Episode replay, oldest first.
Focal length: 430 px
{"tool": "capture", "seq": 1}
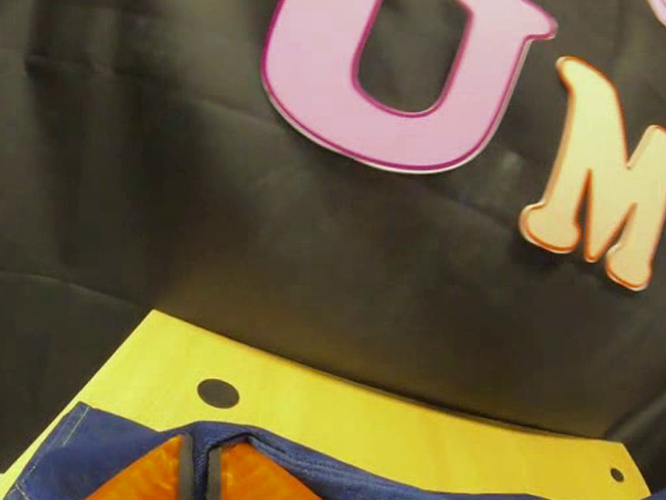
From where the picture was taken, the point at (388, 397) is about 63 centimeters away.
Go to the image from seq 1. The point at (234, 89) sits 46 centimeters from the camera.
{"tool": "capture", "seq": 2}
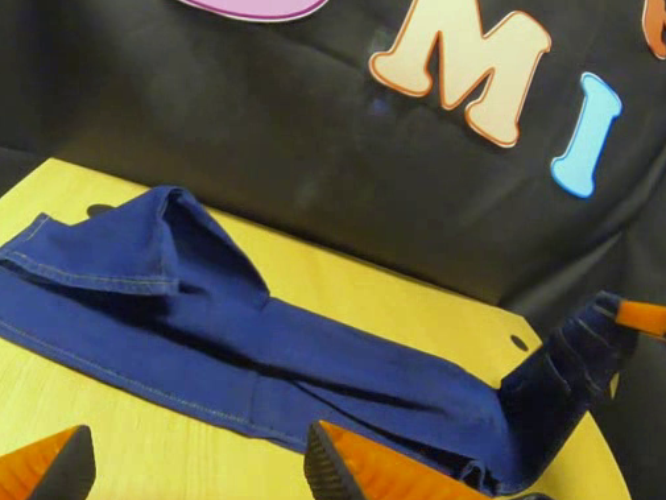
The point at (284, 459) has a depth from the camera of 33 centimeters.
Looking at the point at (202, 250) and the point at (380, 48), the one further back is the point at (380, 48).
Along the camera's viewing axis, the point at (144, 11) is 45 centimeters out.
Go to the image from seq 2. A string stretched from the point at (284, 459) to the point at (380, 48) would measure 58 centimeters.
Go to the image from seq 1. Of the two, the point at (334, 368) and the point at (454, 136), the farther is the point at (334, 368).
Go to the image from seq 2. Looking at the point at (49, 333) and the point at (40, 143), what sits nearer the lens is the point at (49, 333).
